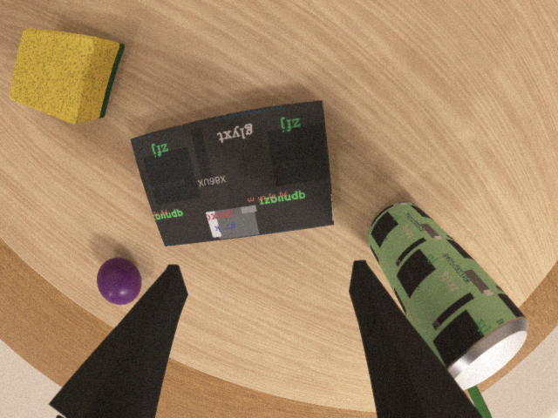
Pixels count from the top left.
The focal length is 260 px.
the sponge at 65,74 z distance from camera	4.2 inches
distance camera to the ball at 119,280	6.9 inches
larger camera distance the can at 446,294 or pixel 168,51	Pixel 168,51
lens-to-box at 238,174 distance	6.1 inches
